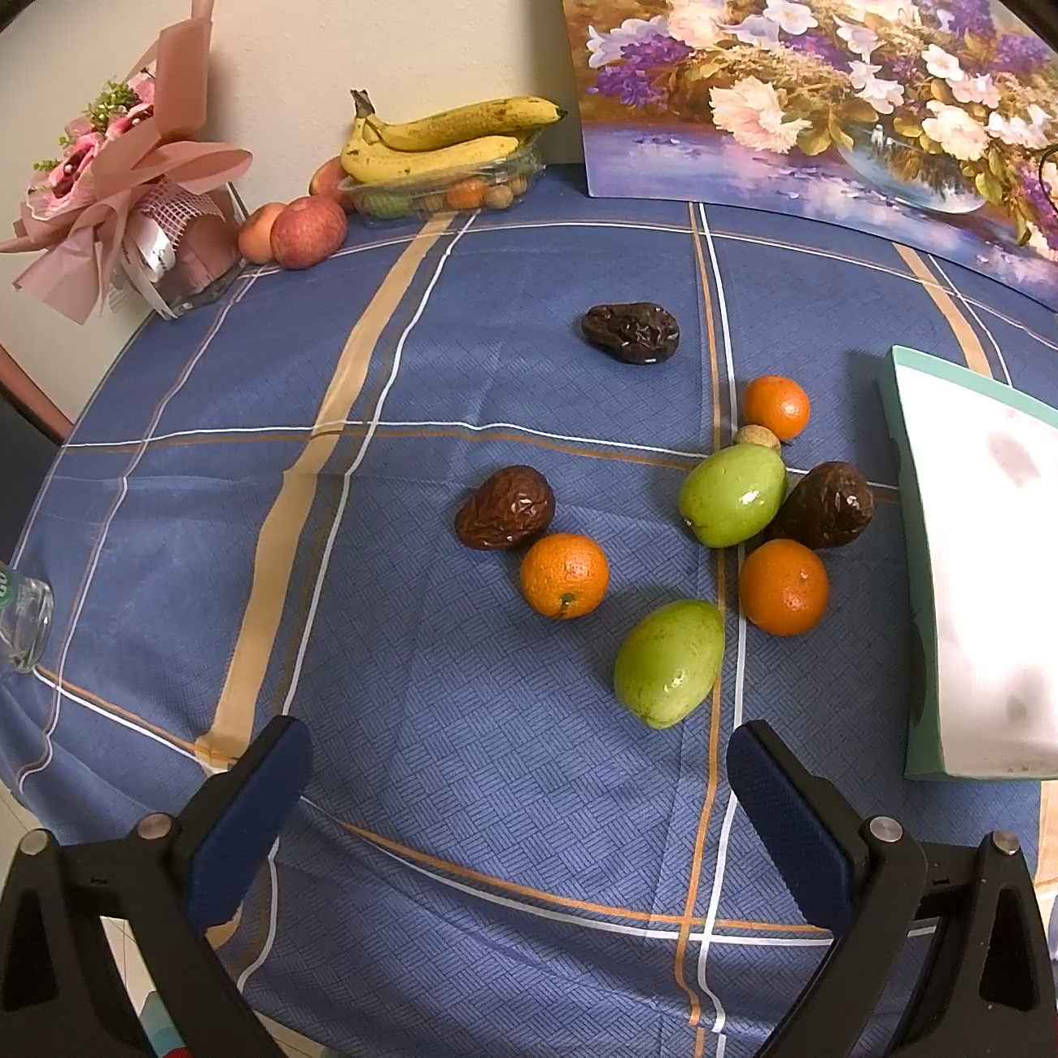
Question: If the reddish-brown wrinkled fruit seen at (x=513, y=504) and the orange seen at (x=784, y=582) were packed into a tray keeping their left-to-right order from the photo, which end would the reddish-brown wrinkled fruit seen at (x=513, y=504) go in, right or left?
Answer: Left.

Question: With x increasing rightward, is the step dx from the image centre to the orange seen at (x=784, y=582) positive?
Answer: Yes.

